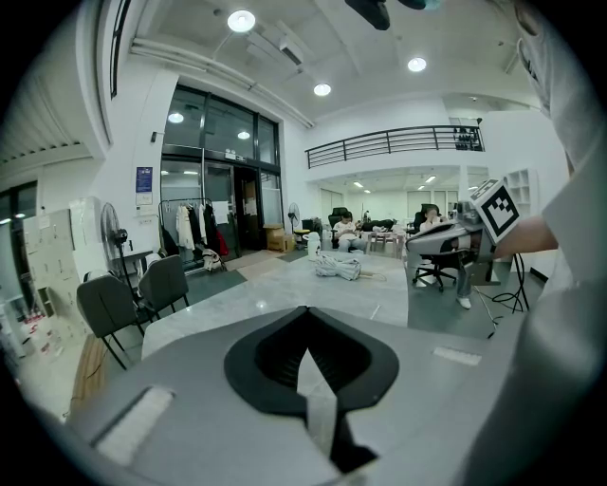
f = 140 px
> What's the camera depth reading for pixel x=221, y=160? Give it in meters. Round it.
2.9 m
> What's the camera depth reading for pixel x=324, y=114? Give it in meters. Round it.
4.4 m
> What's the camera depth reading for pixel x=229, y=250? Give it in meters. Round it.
3.3 m
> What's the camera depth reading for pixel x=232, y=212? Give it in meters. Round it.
3.3 m
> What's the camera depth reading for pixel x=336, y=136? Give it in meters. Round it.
4.4 m
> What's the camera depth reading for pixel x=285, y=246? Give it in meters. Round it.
3.8 m
